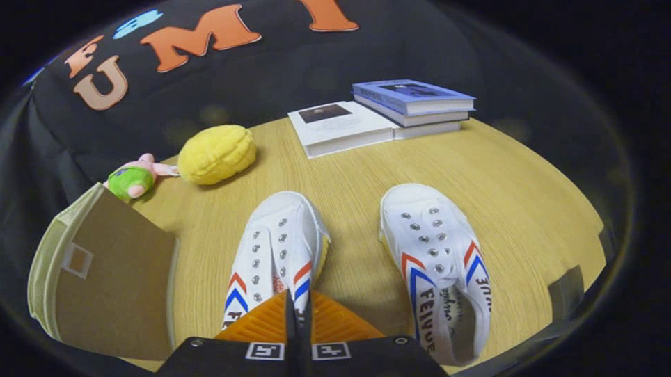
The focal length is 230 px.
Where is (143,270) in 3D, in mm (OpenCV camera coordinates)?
(-204, 97, 165)

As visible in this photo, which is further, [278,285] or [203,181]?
[203,181]

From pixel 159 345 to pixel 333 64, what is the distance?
0.866 metres

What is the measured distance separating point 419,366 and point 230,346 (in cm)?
7.0

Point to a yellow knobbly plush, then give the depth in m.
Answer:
[217, 155], 0.323 m

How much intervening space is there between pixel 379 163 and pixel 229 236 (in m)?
0.256

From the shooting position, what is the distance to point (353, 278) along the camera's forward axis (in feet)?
0.650

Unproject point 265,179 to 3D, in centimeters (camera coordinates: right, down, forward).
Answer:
(-11.5, -1.9, 36.4)

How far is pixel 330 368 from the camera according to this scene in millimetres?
51

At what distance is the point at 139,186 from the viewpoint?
0.365 meters

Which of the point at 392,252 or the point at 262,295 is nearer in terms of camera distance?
the point at 262,295

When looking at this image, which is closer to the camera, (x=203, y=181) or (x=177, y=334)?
(x=177, y=334)

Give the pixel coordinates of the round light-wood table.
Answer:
(516, 206)

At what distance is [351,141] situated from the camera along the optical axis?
40.9 centimetres

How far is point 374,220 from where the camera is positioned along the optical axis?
10.17 inches

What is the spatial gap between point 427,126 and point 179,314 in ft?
1.727

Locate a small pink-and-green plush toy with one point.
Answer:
[132, 179]

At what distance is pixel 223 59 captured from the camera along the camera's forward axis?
55.3 centimetres

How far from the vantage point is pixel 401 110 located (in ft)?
1.253

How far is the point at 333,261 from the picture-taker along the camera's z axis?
0.716ft
